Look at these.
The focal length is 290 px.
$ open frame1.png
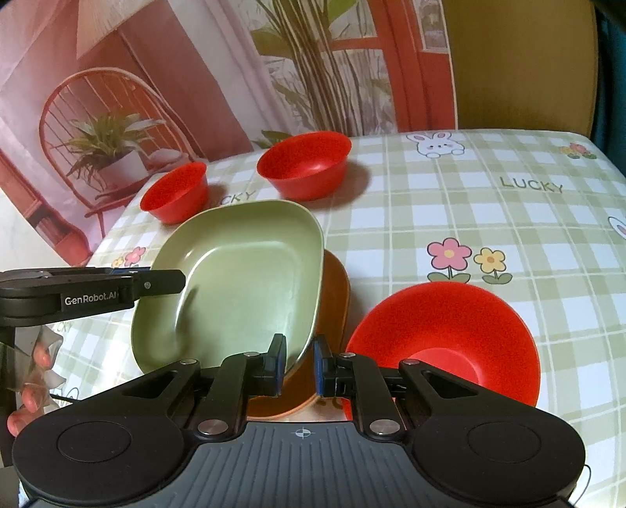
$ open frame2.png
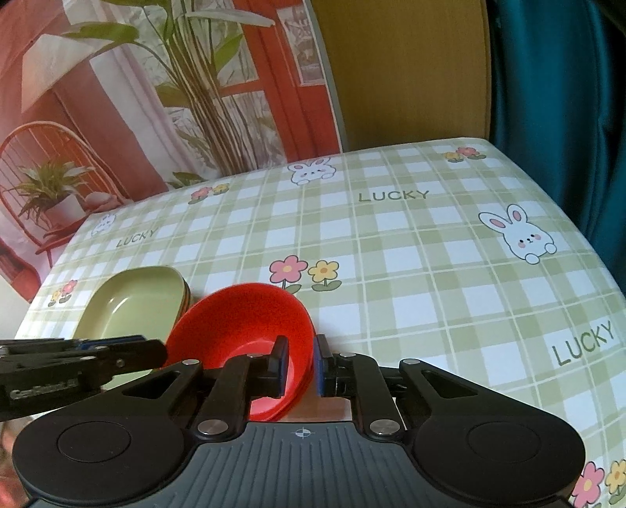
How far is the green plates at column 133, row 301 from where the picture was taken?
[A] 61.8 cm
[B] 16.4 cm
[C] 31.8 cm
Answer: C
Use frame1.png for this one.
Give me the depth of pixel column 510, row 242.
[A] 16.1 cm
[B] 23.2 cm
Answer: B
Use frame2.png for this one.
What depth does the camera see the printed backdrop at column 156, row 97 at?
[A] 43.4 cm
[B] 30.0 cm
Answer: A
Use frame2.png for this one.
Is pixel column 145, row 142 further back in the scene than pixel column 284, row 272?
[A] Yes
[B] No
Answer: A
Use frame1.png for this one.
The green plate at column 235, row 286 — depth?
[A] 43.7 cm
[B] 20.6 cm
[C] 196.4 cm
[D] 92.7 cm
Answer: B
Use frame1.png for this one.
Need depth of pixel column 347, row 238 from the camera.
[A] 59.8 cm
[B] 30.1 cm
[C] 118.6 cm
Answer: B
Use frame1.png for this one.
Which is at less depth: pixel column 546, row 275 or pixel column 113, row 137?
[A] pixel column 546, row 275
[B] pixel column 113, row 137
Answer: A
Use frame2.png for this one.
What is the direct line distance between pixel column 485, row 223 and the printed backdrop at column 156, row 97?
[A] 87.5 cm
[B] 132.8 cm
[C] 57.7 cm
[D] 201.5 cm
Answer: C
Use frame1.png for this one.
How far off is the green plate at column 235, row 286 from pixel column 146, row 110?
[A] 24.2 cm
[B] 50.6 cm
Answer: B
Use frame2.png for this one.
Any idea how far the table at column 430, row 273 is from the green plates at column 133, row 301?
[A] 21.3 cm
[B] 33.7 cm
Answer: B
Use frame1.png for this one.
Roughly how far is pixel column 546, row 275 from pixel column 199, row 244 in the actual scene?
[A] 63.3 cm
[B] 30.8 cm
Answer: B
